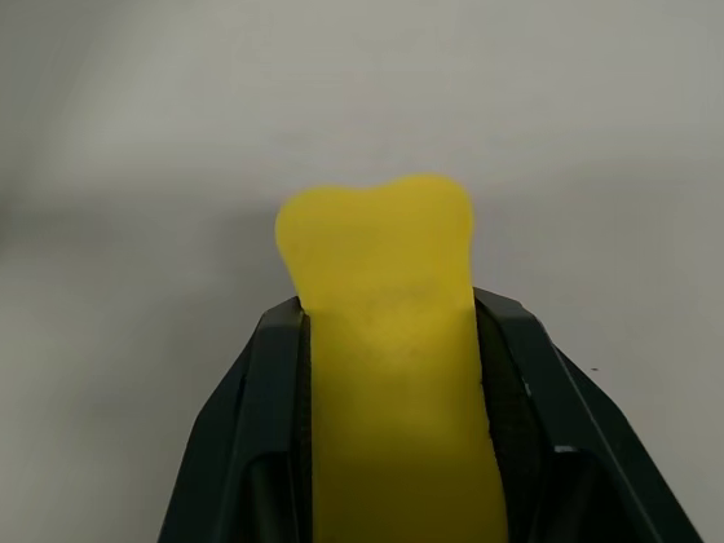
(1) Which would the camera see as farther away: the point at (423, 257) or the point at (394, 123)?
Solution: the point at (394, 123)
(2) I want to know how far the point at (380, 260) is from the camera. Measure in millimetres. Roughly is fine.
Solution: 90 mm
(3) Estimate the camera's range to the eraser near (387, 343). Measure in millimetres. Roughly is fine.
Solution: 83 mm
